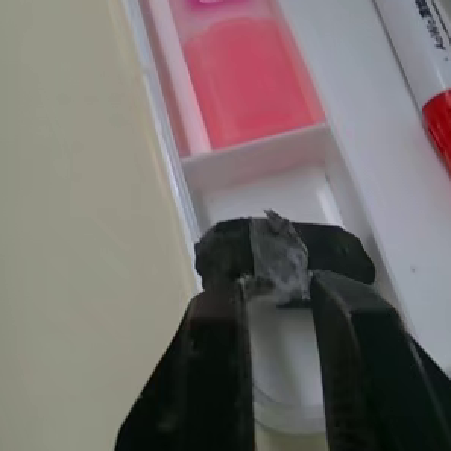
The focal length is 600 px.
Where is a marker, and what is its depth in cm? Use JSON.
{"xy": [442, 91], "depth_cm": 14.5}
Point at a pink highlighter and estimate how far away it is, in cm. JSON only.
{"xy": [249, 76], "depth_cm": 14.6}
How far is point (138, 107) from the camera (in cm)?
16.2
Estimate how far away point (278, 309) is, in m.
0.131
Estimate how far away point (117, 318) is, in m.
0.139
